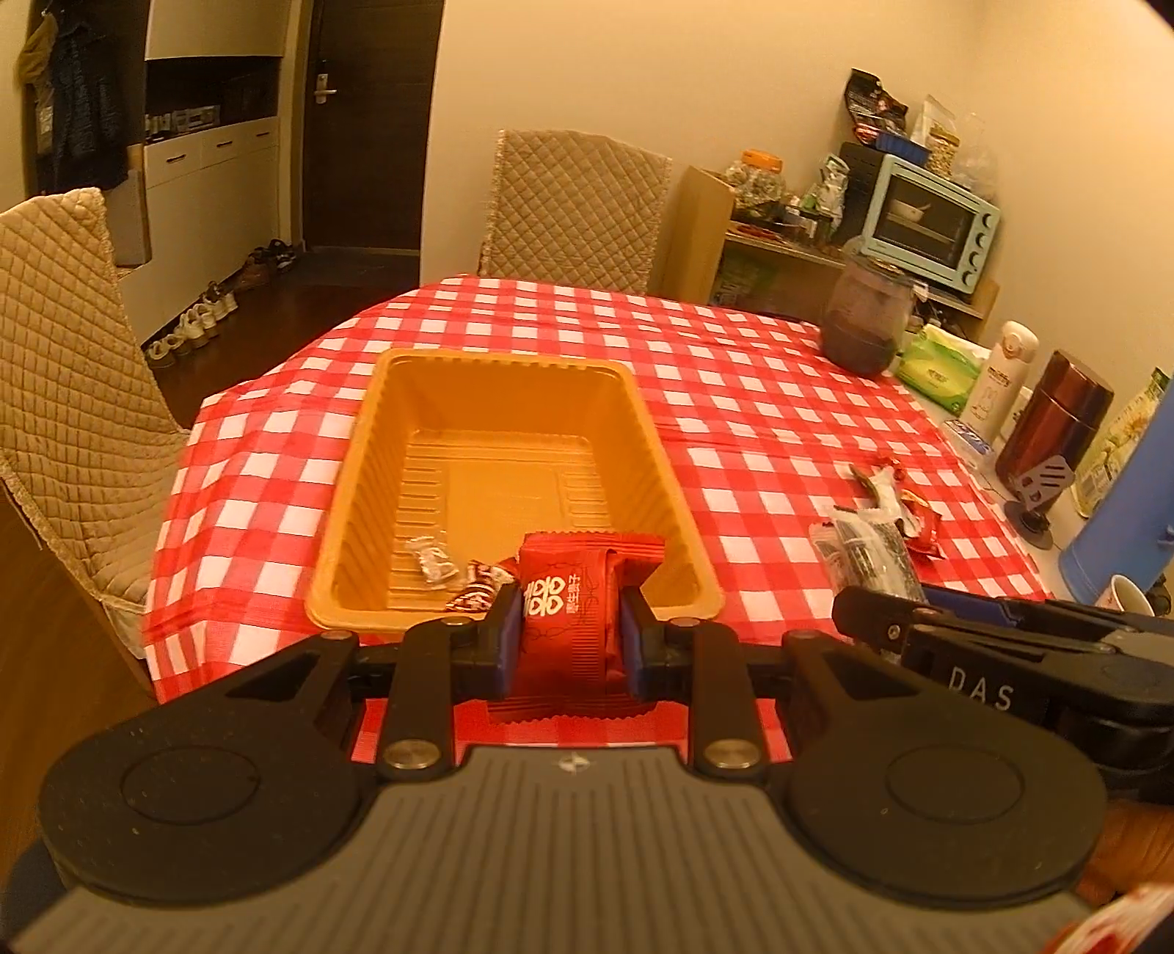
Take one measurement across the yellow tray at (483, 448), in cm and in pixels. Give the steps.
Physical size ≈ 21.5 cm
Opposite edges: (335, 491), (681, 491)
Size in the image = 681 - 335 = 346 px
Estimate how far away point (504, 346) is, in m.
0.607
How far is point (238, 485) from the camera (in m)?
0.374
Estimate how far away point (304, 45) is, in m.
2.115
